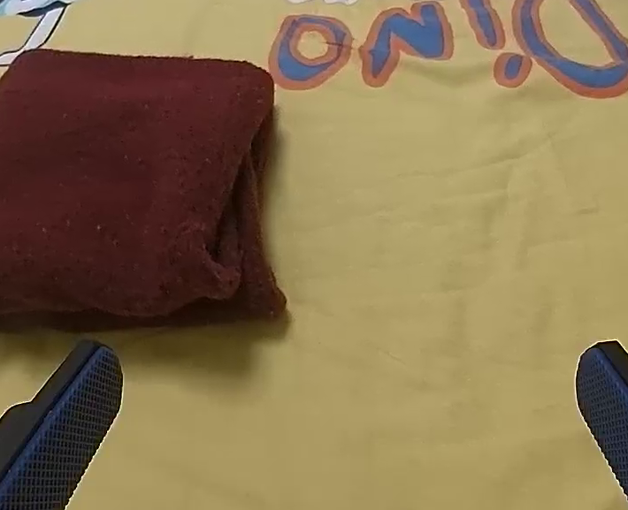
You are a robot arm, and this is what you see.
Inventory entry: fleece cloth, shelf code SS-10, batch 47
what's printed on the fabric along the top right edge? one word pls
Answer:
Letters
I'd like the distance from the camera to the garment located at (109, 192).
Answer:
From the viewpoint of this photo, the garment located at (109, 192) is 33.0 centimetres away.
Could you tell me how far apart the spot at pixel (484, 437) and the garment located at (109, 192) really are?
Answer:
The spot at pixel (484, 437) and the garment located at (109, 192) sit about 27.1 centimetres from each other.
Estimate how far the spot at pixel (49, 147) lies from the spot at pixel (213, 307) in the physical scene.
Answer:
Measured point to point, the spot at pixel (213, 307) and the spot at pixel (49, 147) are 16.1 centimetres apart.
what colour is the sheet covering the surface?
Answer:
The sheet is mostly yellow.
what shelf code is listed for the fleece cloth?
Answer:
The shelf code listed is SS-10.
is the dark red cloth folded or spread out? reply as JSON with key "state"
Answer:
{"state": "folded"}
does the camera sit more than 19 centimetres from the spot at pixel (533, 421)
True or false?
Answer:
true
